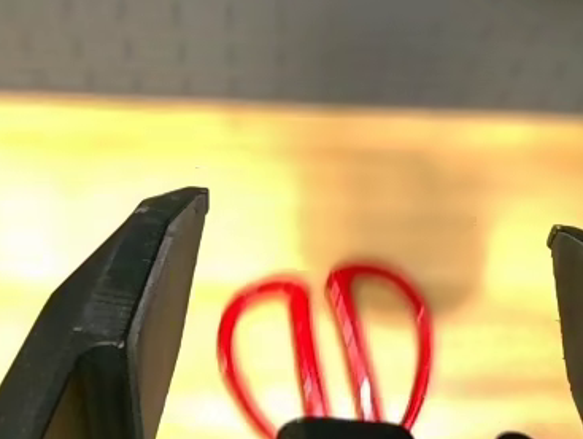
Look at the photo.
point [466, 368] observed depth (mm) = 271
point [480, 169] range from camera (mm) = 322
point [429, 196] ↔ point [567, 51] distance (mm) = 101
point [567, 51] distance to camera (mm) = 299
range to point [429, 196] (mm) = 316
depth of point [247, 248] (mm) = 307
